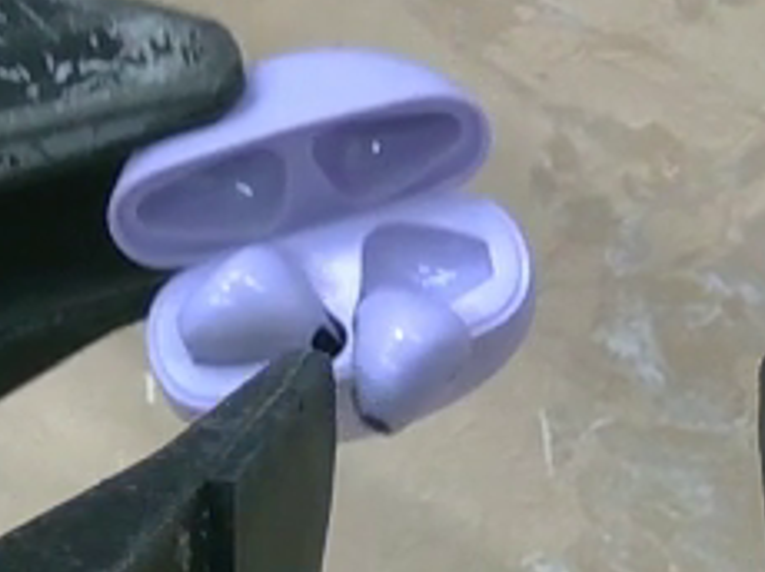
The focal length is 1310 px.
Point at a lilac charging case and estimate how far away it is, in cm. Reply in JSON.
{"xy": [347, 151], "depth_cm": 16.4}
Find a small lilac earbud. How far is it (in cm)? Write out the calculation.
Pixel: (251, 310)
Edges: (179, 313), (318, 297)
Span in pixels = √((318 - 179)² + (313 - 297)²) = 140 px
Physical span ≈ 1.6 cm
Depth = focal length · physical span / span in pixels = 1310 · 1.6 / 140 = 15.0 cm
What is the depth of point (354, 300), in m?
0.16
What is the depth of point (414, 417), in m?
0.16
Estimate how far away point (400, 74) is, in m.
0.16
